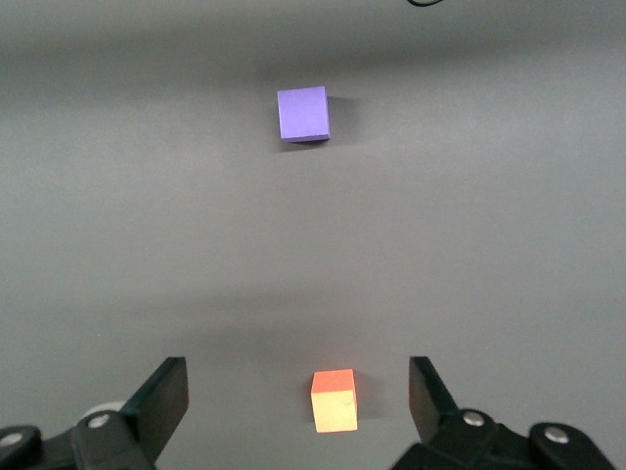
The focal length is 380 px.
What depth would a depth sensor at the camera report for pixel <535, 345>? No need to be exact. Reply in plain English.

I'd estimate 56 centimeters.

Would you say pixel <42, 399> is behind pixel <606, 180>, depth-wise, from the camera's view? (Y/N)

Y

Depth of pixel <370, 290> from the viewer? No need to be exact. Reply in plain English.

Its depth is about 57 centimeters.

What is the distance between the camera and pixel <137, 59>? No need to be exact. Reply in plain English.

Maybe 55 centimeters.

Is pixel <550, 284> less than 40 centimeters out from the lens? (Y/N)

N

Depth estimate for pixel <178, 138>, please. No need to be exact. Reply in plain English.

Looks like 56 centimeters.

